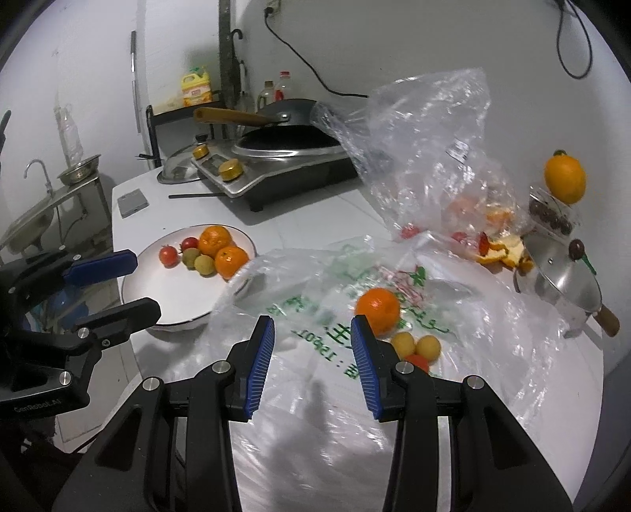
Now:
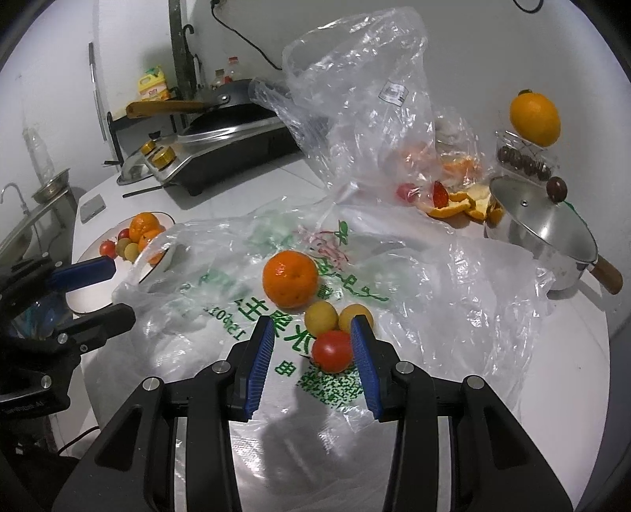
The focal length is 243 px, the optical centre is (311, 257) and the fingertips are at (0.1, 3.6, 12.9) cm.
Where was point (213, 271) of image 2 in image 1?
[298, 295]
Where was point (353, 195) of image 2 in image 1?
[427, 243]
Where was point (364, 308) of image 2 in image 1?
[436, 339]
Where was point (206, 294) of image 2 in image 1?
[292, 316]
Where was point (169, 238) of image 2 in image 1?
[265, 263]
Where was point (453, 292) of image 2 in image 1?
[502, 331]
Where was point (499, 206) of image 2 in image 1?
[530, 259]
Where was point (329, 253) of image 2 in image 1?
[405, 291]
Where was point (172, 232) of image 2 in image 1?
[267, 257]
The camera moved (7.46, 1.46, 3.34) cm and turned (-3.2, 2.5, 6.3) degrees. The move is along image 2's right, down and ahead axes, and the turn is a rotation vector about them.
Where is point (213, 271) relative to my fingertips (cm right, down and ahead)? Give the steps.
Same point in image 1: (298, 295)
Lens distortion: too large to triangulate
Depth by eye ≈ 22.3 cm
Right of the camera ≈ -9.6 cm
Down from the camera ≈ 1.3 cm
From the fingertips = (right, down, depth) - fingertips = (-9.6, 1.3, 22.3) - (0.1, 3.6, 12.9) = (-9.7, -2.3, 9.4) cm
Would closing now pinch that exact spot? no
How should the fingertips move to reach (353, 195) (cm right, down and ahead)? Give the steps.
Same point in image 1: (427, 243)
Lens distortion: too large to triangulate
Depth by eye ≈ 21.0 cm
Right of the camera ≈ 3.7 cm
Down from the camera ≈ -5.5 cm
From the fingertips = (right, down, depth) - fingertips = (3.7, -5.5, 21.0) - (0.1, 3.6, 12.9) = (3.6, -9.1, 8.1) cm
Would closing now pinch that exact spot? no
